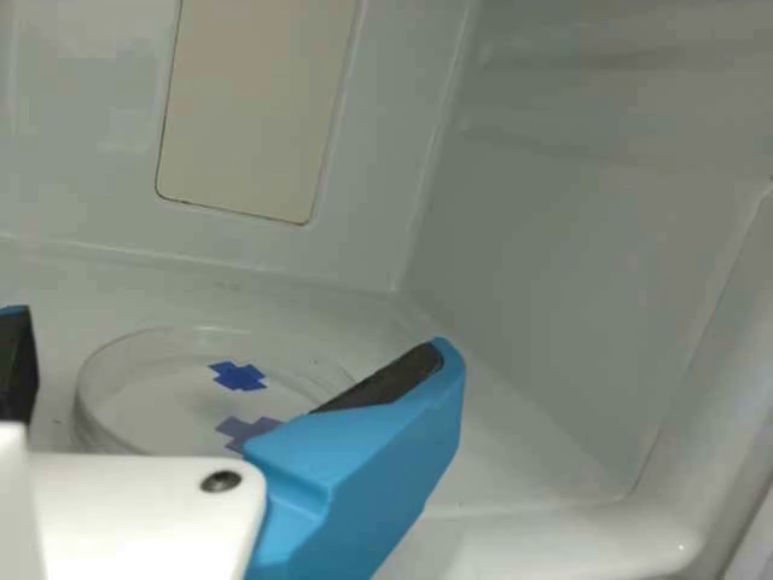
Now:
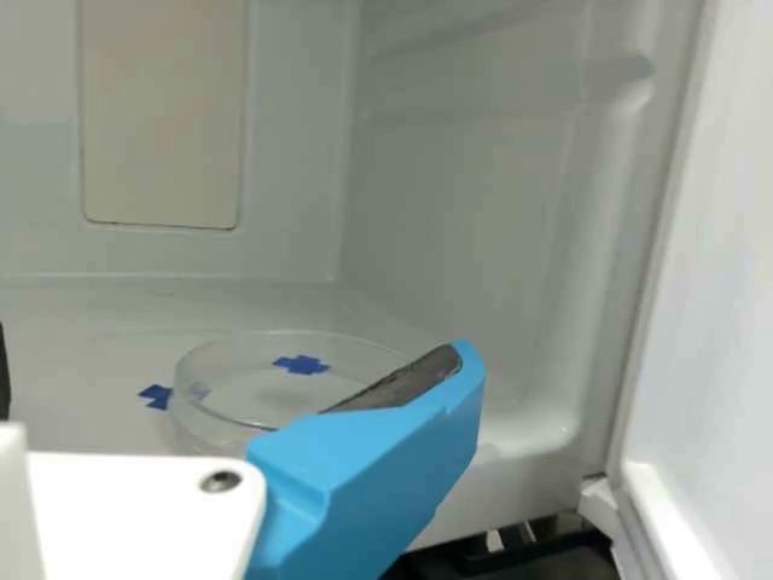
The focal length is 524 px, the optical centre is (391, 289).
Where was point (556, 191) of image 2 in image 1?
[715, 277]
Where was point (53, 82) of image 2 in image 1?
[145, 44]
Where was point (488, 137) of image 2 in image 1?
[628, 190]
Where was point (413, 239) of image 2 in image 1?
[504, 275]
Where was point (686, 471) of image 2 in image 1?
out of view
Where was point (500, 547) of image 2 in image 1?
out of view
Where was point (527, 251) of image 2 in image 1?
[660, 333]
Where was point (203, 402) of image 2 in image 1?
hidden
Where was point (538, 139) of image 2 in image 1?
[699, 211]
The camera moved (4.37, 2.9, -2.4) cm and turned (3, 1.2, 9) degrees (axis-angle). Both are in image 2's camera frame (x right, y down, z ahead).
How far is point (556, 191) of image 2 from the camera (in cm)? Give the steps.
Same point in image 1: (715, 277)
Lens distortion: small
Without the rotation = (715, 277) rotated by (-3, -1.2, -9) degrees = (696, 255)
Parallax in x = 696 - 556 = 140 px
Pixels from centre = 696 - 391 = 305 px
Depth = (focal length * move right - pixels from centre * move ahead) / parallax = (524 * 4.37 - 305 * (-2.4)) / 140 = (2289.88 - (-732)) / 140 = 3021.88 / 140 = 21.6 cm
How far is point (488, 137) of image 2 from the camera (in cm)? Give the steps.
Same point in image 1: (628, 190)
Lens distortion: small
Without the rotation = (628, 190) rotated by (-3, -1.2, -9) degrees = (597, 185)
Parallax in x = 597 - 488 = 109 px
Pixels from centre = 597 - 391 = 206 px
Depth = (focal length * move right - pixels from centre * move ahead) / parallax = (524 * 4.37 - 206 * (-2.4)) / 109 = (2289.88 - (-494.4)) / 109 = 2784.28 / 109 = 25.5 cm
